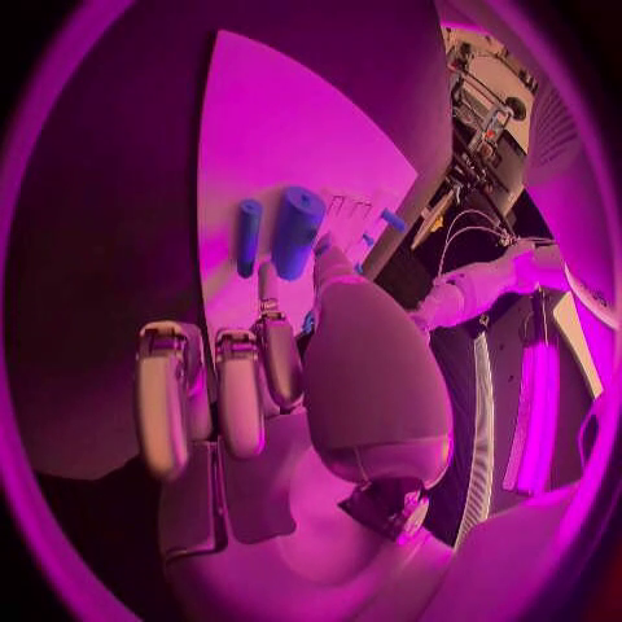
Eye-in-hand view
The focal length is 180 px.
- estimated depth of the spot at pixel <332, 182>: 0.148 m
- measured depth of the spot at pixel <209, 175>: 0.076 m
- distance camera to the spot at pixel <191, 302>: 0.128 m
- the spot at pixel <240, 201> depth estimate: 0.102 m
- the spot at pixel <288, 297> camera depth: 0.254 m
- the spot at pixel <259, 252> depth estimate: 0.149 m
